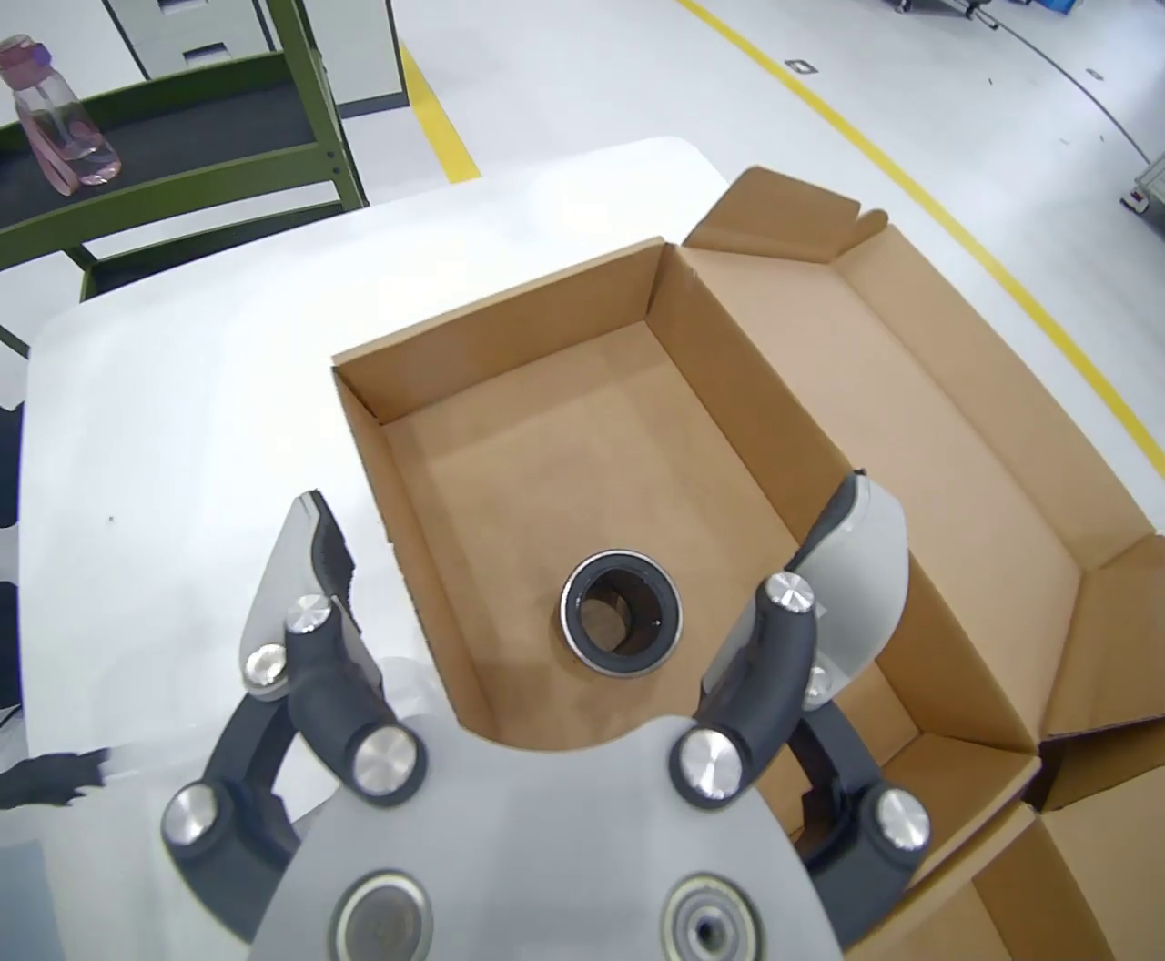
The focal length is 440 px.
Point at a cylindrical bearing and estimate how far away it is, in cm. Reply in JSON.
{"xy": [621, 615], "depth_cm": 23.5}
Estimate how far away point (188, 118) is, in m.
0.71
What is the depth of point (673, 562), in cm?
25.2
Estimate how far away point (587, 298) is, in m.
0.27
